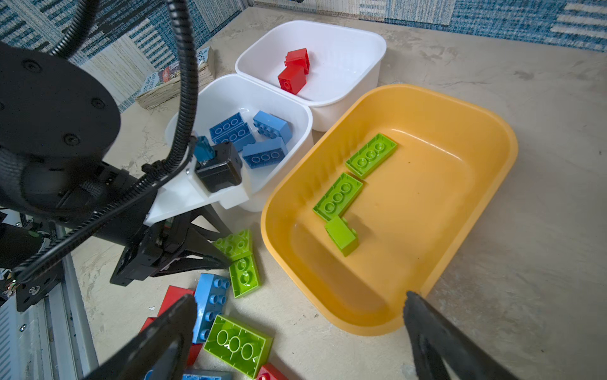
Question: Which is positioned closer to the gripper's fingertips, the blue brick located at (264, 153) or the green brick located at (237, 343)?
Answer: The green brick

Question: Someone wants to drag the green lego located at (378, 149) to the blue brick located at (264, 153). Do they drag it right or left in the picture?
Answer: Left

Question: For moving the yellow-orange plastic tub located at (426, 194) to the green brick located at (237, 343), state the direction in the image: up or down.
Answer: Down

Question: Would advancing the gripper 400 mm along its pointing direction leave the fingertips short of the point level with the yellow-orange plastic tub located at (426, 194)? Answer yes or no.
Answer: No

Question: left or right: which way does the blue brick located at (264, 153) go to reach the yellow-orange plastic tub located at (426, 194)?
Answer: Right

